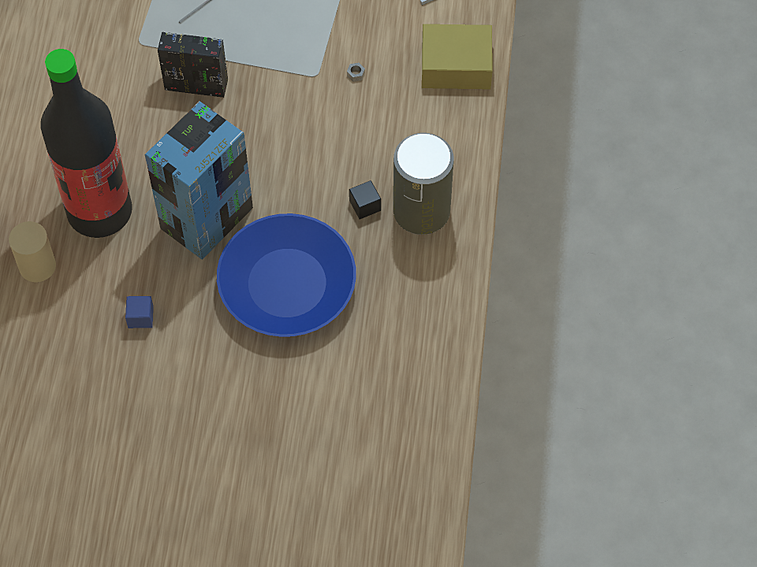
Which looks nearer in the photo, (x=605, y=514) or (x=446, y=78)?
(x=446, y=78)

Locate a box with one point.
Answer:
[456,56]

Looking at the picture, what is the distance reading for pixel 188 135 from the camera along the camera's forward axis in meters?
2.02

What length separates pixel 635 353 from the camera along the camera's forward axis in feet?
9.79

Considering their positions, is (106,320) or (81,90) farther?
(106,320)

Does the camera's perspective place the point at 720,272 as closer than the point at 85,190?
No

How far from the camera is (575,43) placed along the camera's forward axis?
3259 millimetres

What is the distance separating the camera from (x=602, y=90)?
3.21 metres

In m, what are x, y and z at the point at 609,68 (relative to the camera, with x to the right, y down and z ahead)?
(0.398, -0.370, 3.234)

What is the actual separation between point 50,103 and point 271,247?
31.6 centimetres

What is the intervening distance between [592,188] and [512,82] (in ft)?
0.81

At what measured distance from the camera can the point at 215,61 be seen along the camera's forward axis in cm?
217.2

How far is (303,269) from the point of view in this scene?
2.13m

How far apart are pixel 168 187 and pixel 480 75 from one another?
1.370ft

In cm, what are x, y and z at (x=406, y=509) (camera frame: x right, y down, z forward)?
(3.0, 24.0, 199.8)

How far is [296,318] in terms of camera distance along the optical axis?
6.879 ft

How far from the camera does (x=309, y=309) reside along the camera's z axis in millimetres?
2104

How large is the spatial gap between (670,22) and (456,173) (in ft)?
3.98
